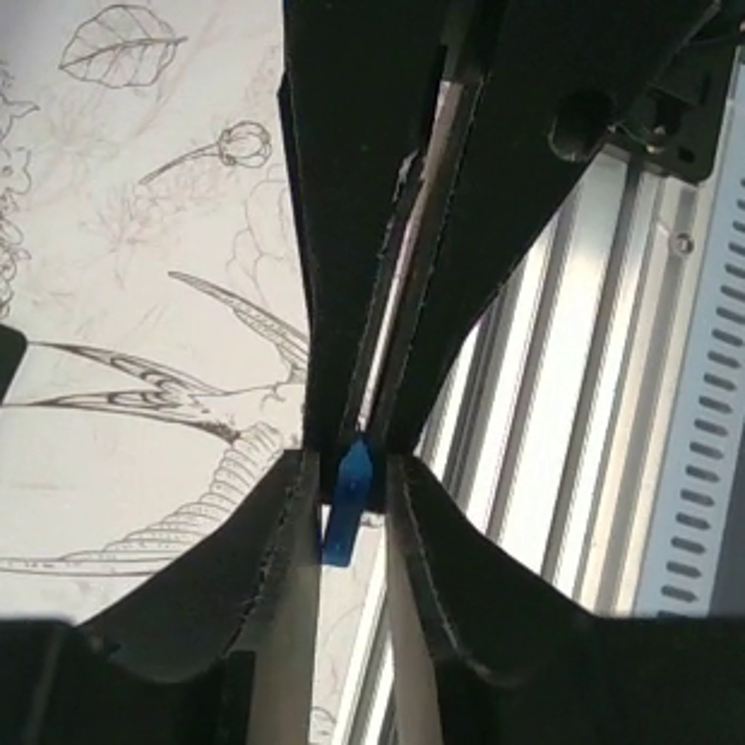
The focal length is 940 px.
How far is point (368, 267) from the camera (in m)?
0.129
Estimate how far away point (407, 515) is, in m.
0.113
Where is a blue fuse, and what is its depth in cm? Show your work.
Location: (352, 486)
Edges: (335, 566), (362, 440)
Size in the image = sqrt((362 - 335)**2 + (566 - 440)**2) = 129 px
True size ~ 2.1 cm
Distance = focal length * true size / size in the image = 940 * 2.1 / 129 = 15.3 cm
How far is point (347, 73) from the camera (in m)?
0.111
